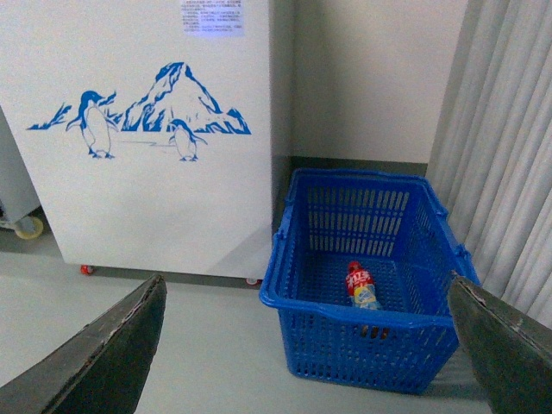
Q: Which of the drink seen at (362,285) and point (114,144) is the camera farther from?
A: drink seen at (362,285)
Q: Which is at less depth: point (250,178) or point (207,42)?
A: point (207,42)
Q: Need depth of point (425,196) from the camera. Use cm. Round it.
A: 74
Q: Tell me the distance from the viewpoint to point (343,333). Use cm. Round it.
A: 56
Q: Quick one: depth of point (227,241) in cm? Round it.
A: 74
